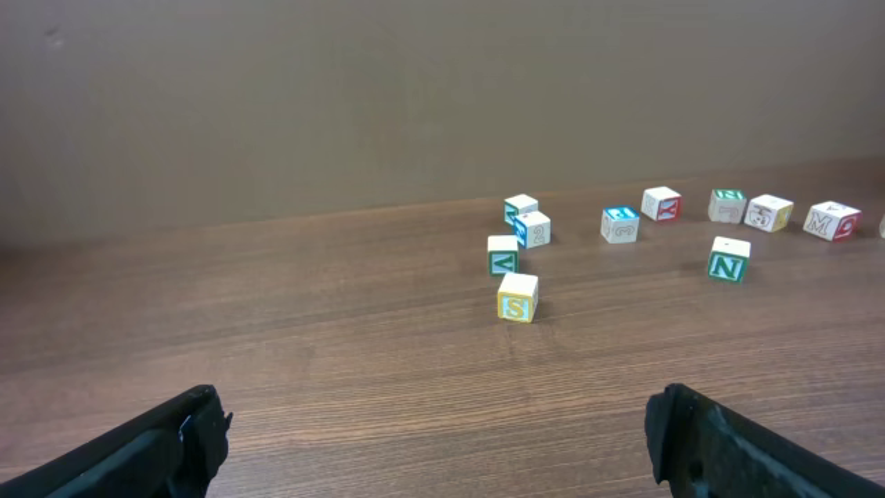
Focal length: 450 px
Projected onto the approach axis, the distance from the fingertips to the cat cube at (517, 291) comes to 25.5 centimeters.
The TCP must translate sideways to align with the cat cube at (517, 291), by 6.2 centimeters right.
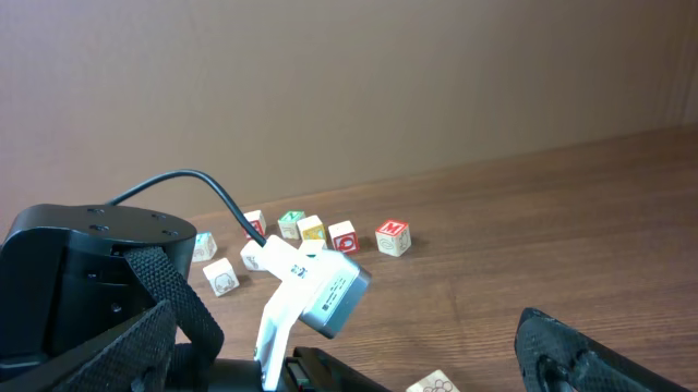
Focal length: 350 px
Projected onto the approach axis, the distance from the fingertips to the cat cube at (394, 239) comes to 28.8 centimeters.
The TCP must translate sideways to align with the cat cube at (394, 239), by 5.6 centimeters right.
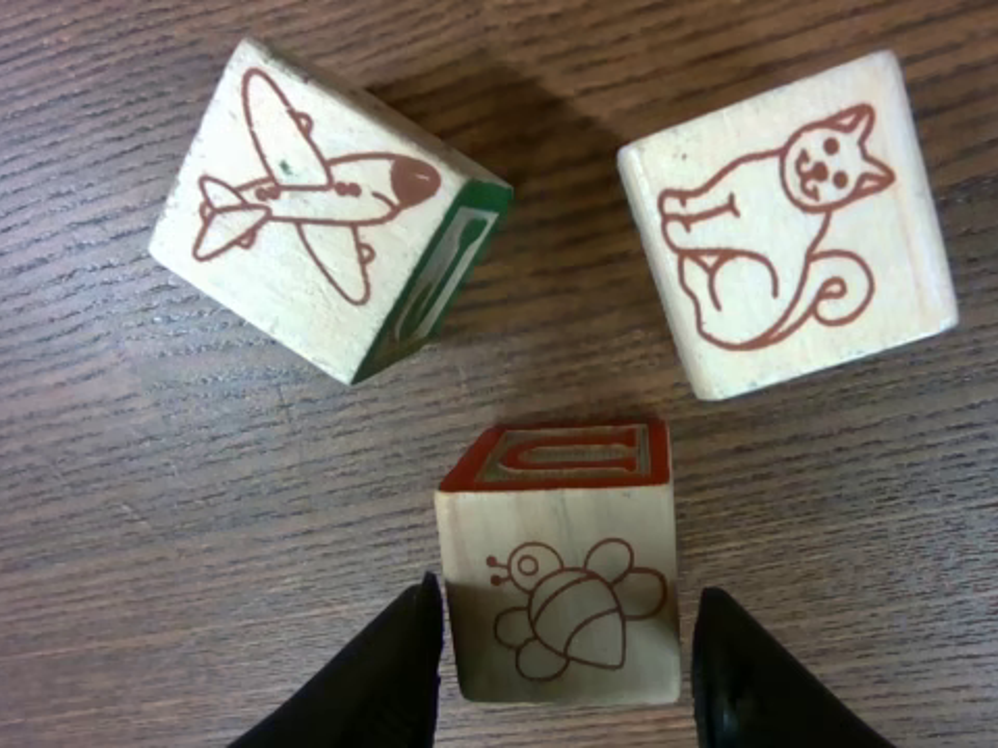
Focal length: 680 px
The TCP must translate sideways to align with the cat cube at (778, 188), by 2.3 centimeters right.
